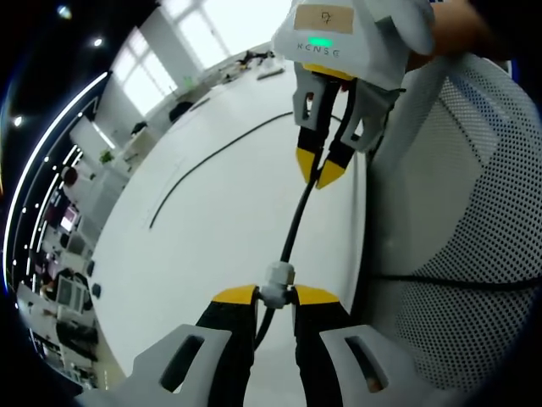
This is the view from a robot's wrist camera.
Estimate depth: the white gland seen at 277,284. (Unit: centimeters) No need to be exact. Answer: 11 centimeters
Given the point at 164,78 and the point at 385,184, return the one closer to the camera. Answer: the point at 385,184
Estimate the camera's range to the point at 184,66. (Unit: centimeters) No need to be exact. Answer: 178 centimeters
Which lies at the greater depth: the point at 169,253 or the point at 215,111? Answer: the point at 215,111
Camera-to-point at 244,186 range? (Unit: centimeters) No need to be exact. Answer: 35 centimeters
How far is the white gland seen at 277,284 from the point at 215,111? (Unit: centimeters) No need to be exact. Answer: 87 centimeters
